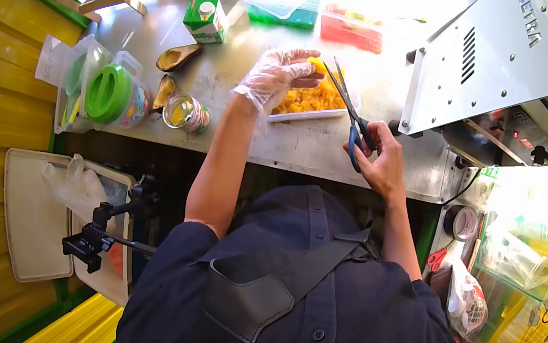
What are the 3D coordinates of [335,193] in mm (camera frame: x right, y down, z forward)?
(294, 105, 1090)

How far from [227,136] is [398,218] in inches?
13.03

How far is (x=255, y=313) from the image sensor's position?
178 mm

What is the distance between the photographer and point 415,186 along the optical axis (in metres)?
0.495

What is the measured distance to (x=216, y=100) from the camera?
53.5 cm

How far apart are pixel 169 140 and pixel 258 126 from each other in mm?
260

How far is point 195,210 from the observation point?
382 mm

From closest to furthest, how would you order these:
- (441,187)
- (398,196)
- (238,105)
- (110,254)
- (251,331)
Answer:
(251,331)
(238,105)
(398,196)
(441,187)
(110,254)

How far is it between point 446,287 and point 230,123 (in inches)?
26.40

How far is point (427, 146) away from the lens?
48.7 centimetres

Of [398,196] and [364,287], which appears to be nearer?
[364,287]

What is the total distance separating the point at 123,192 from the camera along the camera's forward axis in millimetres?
630

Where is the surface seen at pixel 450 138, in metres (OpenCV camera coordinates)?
(0.322, -0.063, 0.341)

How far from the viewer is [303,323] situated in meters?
0.172

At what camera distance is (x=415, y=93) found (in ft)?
1.476

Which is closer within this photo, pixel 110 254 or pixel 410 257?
pixel 410 257

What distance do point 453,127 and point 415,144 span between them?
16.1 centimetres

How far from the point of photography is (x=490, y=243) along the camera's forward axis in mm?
434

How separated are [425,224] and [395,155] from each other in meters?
0.346

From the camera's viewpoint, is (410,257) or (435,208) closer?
(410,257)

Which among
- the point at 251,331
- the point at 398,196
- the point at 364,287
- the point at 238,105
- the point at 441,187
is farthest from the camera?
the point at 441,187

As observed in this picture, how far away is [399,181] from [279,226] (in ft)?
0.763

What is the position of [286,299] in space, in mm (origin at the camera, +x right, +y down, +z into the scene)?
(9, 120, 197)
